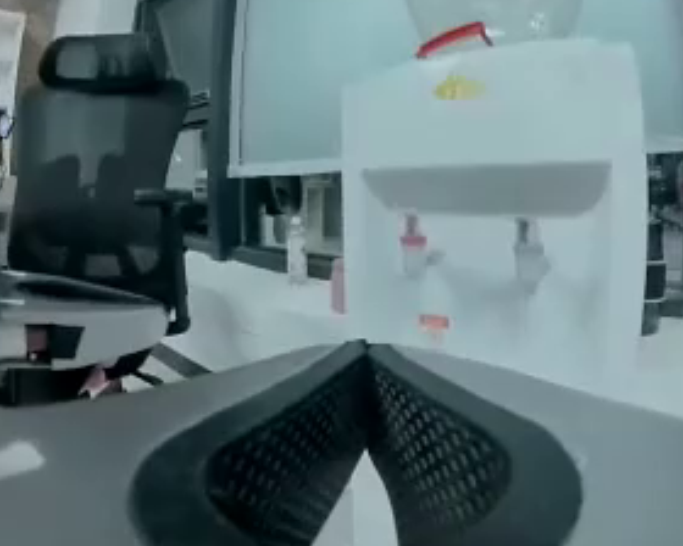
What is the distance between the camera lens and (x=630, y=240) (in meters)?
0.240

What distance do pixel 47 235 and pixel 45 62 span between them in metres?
0.480

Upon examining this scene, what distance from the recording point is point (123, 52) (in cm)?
84.2

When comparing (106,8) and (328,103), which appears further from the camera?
(106,8)

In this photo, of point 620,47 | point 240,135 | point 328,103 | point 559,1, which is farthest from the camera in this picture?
point 240,135

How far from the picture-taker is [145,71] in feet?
2.843

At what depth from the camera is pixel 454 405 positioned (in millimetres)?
75

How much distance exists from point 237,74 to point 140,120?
25.45 inches

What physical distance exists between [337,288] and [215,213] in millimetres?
771

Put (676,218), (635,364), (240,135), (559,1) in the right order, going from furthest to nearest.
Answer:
1. (240,135)
2. (676,218)
3. (559,1)
4. (635,364)

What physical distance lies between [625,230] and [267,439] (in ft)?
0.960

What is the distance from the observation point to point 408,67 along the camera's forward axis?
31.2 centimetres

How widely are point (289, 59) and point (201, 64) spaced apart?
59.5cm

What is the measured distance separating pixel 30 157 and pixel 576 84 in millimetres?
1196

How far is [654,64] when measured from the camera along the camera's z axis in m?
0.621

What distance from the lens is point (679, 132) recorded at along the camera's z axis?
25.10 inches

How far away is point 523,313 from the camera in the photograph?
0.327m

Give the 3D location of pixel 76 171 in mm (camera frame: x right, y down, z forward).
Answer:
(-716, -232, 861)

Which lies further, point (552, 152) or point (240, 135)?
point (240, 135)

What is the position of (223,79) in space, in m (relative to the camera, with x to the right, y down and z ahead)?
(-0.513, -0.784, 1.366)

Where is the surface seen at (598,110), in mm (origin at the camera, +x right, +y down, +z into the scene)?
(198, -114, 225)

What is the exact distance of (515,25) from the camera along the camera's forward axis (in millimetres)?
305

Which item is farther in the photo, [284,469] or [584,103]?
[584,103]
